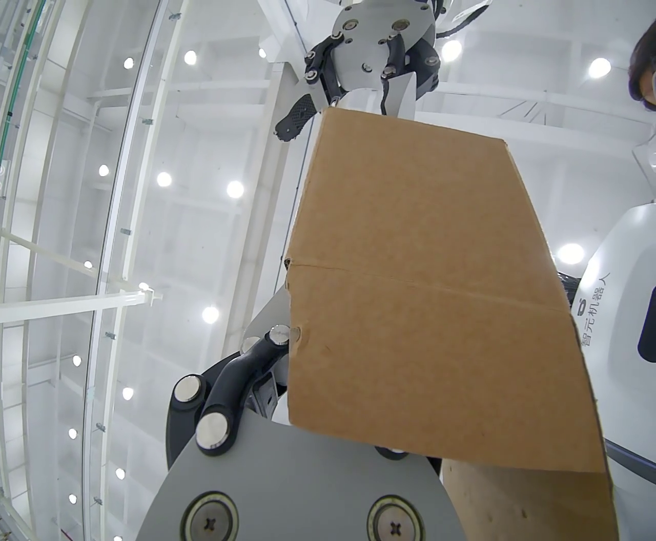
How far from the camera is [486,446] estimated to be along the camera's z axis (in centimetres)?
5.1

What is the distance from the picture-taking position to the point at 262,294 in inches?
116.63

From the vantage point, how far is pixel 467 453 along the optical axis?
5.1 cm

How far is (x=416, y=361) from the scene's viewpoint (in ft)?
0.19

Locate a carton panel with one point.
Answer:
[429,288]

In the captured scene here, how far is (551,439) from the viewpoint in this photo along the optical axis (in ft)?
0.16

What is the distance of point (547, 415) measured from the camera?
5.1 cm

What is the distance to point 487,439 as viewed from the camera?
51mm
